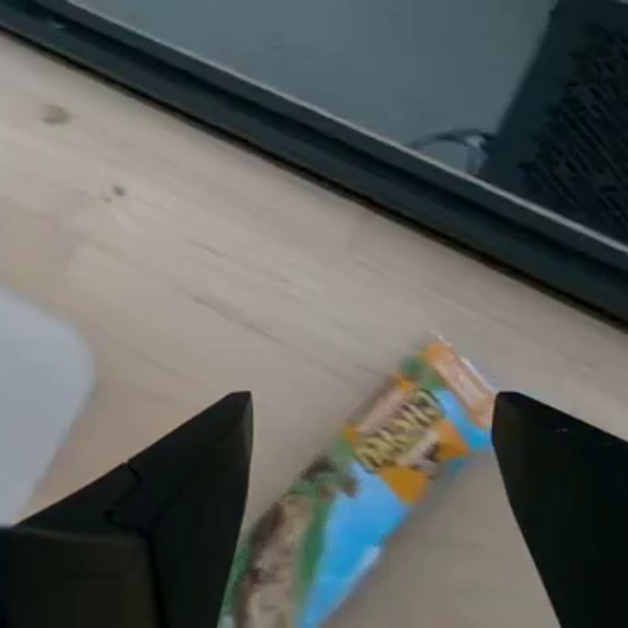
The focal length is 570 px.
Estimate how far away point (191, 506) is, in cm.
7.0
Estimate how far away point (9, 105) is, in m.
0.255
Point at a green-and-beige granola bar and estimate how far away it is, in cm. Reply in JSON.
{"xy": [363, 480], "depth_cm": 18.2}
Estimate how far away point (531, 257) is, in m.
0.201
